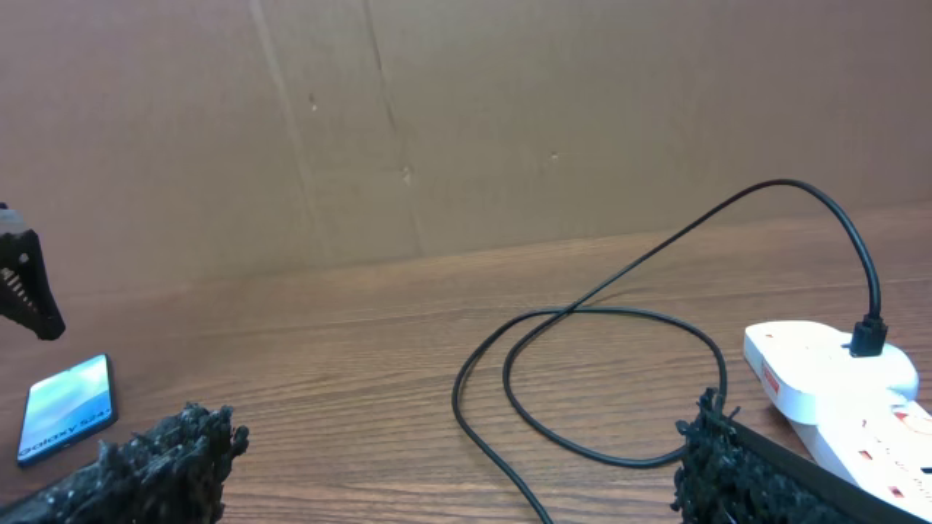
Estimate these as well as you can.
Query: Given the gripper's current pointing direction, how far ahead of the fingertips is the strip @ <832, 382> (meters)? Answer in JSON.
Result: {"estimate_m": 0.140}
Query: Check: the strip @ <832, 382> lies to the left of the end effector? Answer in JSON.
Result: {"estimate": false}
